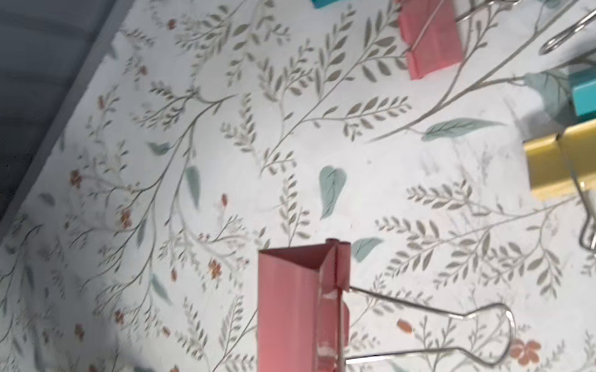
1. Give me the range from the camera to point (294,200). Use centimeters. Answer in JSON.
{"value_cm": 26.9}
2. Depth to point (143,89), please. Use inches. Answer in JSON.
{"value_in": 13.5}
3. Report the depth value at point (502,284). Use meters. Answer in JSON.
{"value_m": 0.197}
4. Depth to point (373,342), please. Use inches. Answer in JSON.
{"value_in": 9.6}
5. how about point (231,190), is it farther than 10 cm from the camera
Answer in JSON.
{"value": true}
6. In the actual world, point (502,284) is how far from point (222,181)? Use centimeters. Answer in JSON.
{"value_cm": 19.4}
